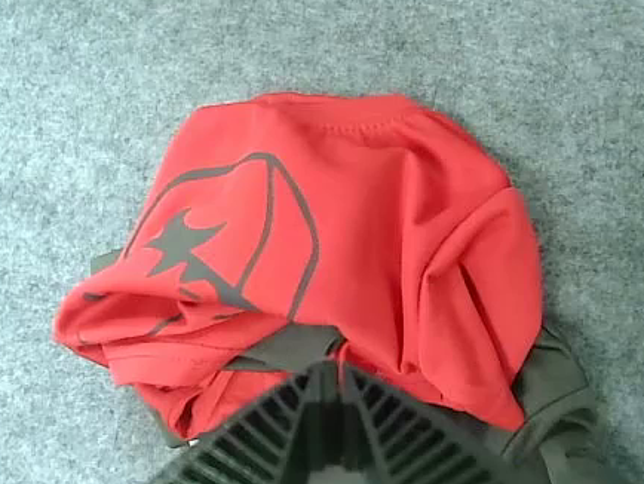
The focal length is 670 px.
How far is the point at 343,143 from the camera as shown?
0.28 m

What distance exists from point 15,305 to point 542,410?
0.26 metres

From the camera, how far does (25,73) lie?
376 mm

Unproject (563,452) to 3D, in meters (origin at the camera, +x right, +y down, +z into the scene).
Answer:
(0.096, 0.084, 0.259)

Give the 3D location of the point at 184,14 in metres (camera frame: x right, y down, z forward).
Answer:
(-0.071, -0.119, 0.364)

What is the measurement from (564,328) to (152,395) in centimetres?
18.1

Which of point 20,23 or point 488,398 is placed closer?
point 488,398

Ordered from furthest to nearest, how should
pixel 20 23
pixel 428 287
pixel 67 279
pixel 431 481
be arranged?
pixel 20 23 → pixel 67 279 → pixel 428 287 → pixel 431 481

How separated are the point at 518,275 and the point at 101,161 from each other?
22.0cm

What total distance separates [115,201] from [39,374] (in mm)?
93

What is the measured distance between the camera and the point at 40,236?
0.35 metres

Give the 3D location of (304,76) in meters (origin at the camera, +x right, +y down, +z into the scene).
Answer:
(-0.008, -0.083, 0.343)

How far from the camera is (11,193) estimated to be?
1.193ft

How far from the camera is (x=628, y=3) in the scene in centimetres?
31.6

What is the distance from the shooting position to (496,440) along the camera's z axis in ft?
0.87

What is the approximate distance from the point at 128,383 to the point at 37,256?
120 millimetres

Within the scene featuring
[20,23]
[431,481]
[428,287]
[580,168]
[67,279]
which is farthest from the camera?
[20,23]

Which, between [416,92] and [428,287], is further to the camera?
[416,92]

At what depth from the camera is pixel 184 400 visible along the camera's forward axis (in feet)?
0.90

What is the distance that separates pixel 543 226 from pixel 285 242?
0.13 metres

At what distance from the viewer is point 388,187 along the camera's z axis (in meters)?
0.26

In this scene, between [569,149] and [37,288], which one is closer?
[569,149]

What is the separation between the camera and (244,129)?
0.961ft
